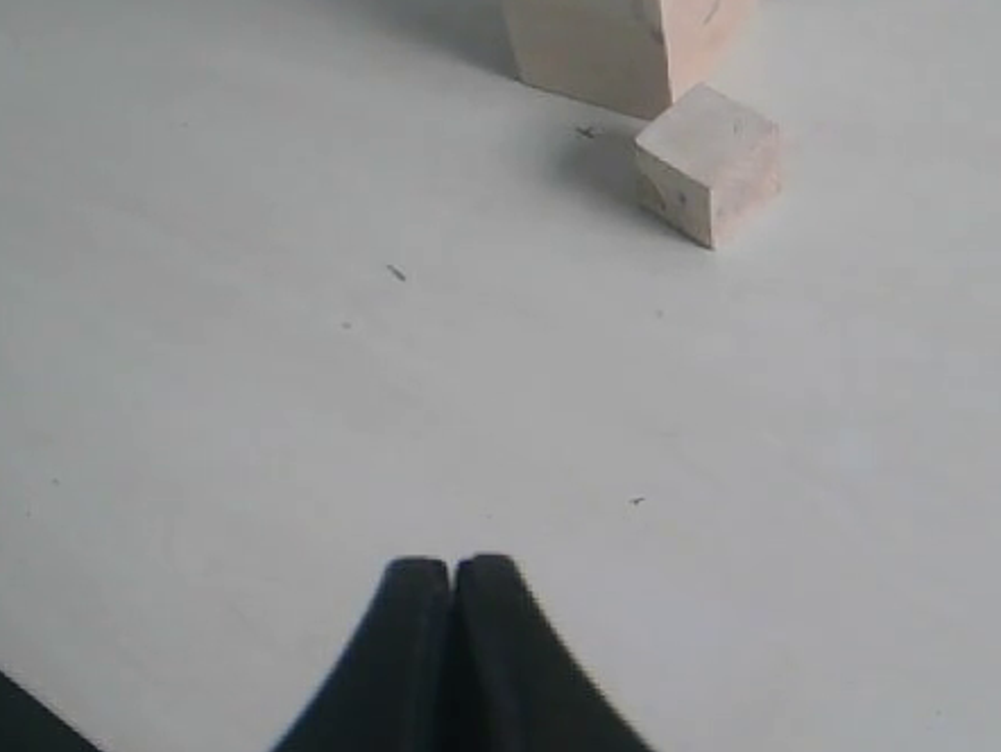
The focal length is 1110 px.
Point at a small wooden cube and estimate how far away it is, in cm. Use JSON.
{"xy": [709, 152], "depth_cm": 42.1}
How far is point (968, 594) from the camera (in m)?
0.348
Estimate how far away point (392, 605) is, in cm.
10.3
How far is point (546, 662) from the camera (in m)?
0.093
